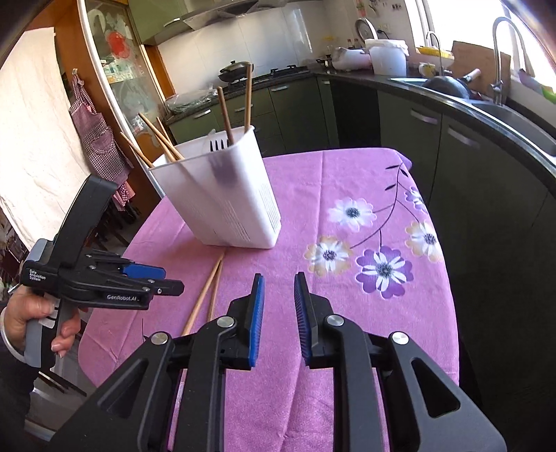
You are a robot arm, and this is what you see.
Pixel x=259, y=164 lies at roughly 0.240 m from the camera.
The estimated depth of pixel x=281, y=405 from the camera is 0.154 m.
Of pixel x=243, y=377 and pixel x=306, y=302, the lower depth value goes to pixel x=306, y=302.
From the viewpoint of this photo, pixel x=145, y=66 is 1.162 m away.
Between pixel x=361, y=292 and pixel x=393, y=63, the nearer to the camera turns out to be pixel x=361, y=292.
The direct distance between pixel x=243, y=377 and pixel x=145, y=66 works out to 2.121 m.
